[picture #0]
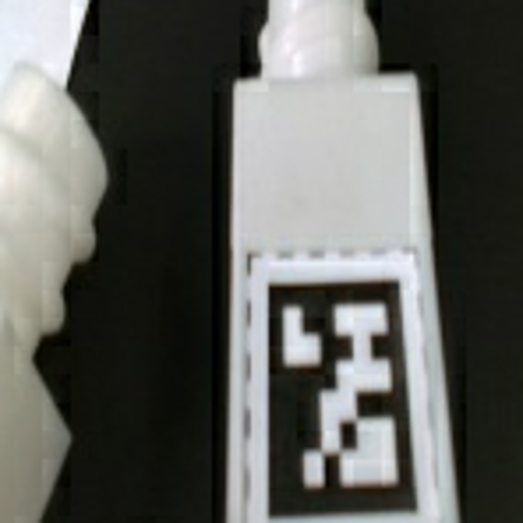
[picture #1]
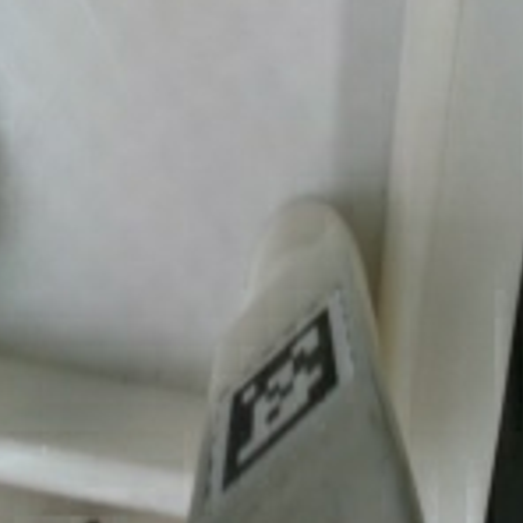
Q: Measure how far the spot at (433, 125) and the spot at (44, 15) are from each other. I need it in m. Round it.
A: 0.10 m
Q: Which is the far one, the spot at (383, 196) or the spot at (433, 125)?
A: the spot at (383, 196)
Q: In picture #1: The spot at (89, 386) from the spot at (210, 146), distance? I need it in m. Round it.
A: 0.05 m
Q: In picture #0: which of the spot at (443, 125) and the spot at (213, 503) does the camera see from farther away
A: the spot at (443, 125)
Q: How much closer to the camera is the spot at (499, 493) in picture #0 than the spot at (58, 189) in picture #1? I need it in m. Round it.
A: 0.05 m
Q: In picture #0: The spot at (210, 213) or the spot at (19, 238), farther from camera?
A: the spot at (210, 213)
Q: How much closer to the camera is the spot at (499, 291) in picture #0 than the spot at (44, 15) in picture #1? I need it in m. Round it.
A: 0.03 m
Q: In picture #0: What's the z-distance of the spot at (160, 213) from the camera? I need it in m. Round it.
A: 0.12 m
